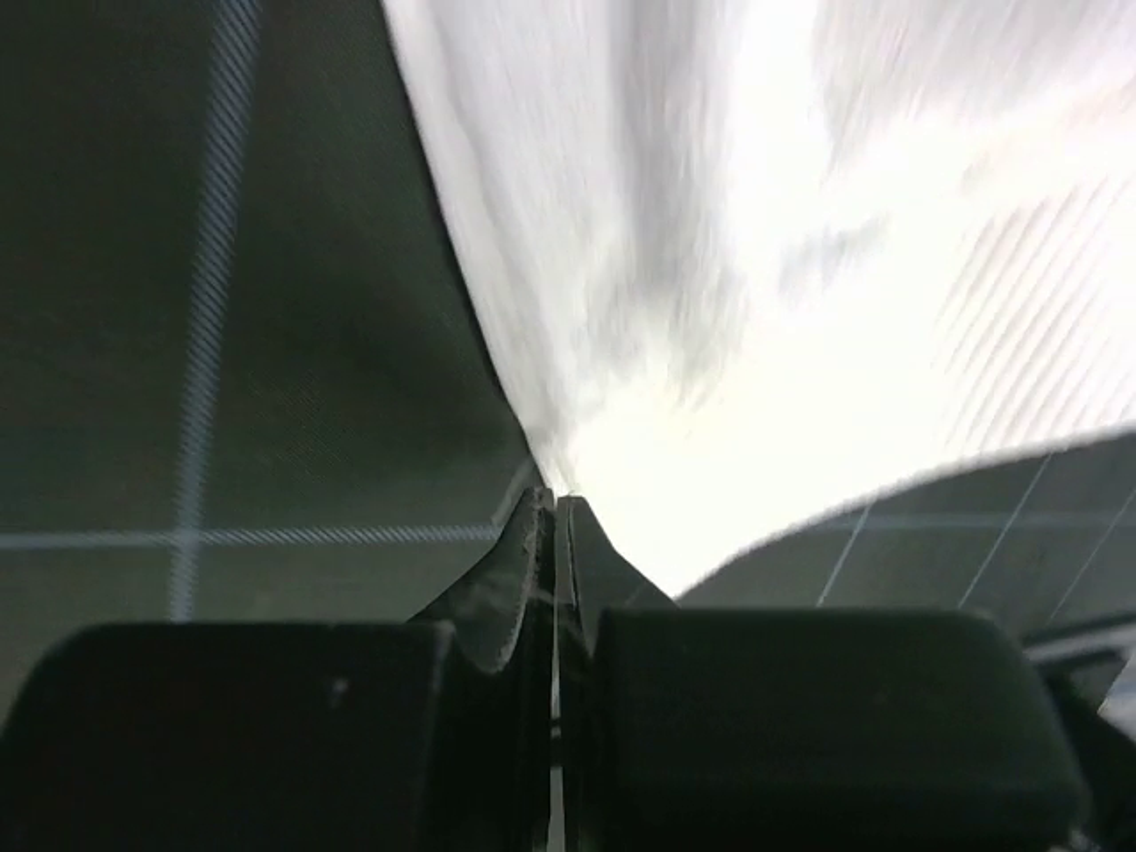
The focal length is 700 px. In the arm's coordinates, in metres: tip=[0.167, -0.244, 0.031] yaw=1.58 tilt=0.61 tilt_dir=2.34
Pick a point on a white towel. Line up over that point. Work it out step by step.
White towel: pixel (799, 256)
Where the gripper would land: (508, 464)
Gap right in the picture: about 0.078 m
Gap up in the picture: about 0.043 m
Picture right, in the arm's axes = (cos(yaw), sin(yaw)) = (cos(1.58), sin(1.58)) = (-0.009, 1.000)
Picture up, in the arm's axes = (-sin(yaw), cos(yaw)) = (-1.000, -0.009)
Move = gap right * picture right + gap up * picture up = 0.078 * (-0.009, 1.000) + 0.043 * (-1.000, -0.009) = (-0.044, 0.078) m
Goal = tip + move = (0.167, -0.244) + (-0.044, 0.078) = (0.123, -0.166) m
Distance to move = sqrt((-0.044)^2 + 0.078^2) = 0.090 m
Lined up before the move (within 0.02 m)? 0.090 >= 0.02, so no
